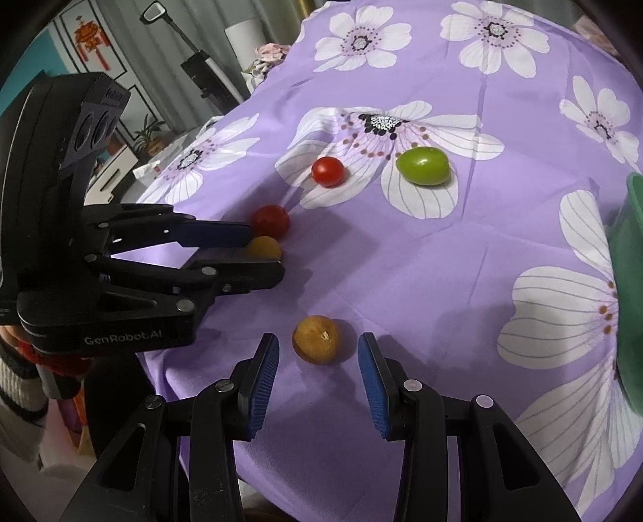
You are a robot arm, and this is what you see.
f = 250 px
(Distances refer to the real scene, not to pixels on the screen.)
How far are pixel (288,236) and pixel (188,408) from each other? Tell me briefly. Roughly 15.1 centimetres in a straight line.
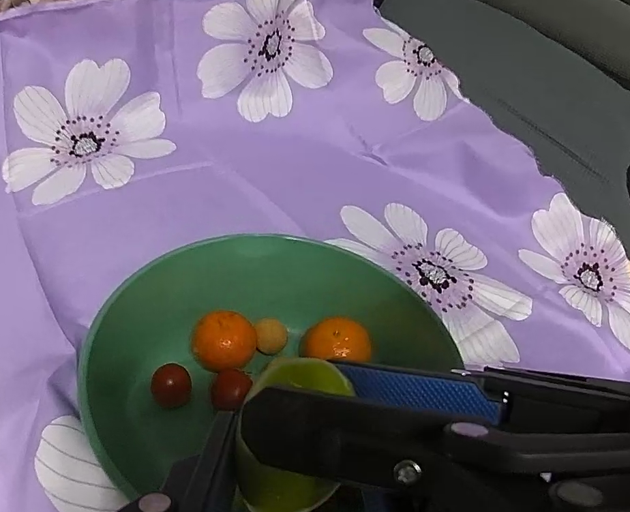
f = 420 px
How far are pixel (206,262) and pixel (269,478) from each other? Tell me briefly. Roughly 19.2 centimetres in a straight line.
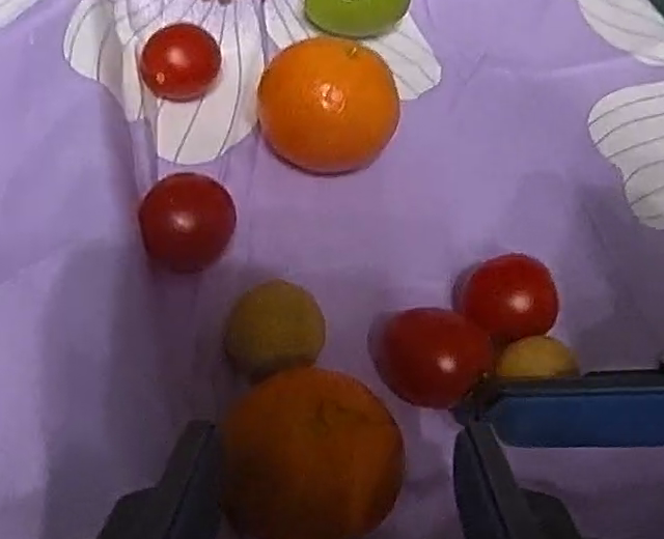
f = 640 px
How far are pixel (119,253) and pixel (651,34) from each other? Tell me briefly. Roughly 28.0 centimetres in a straight line.
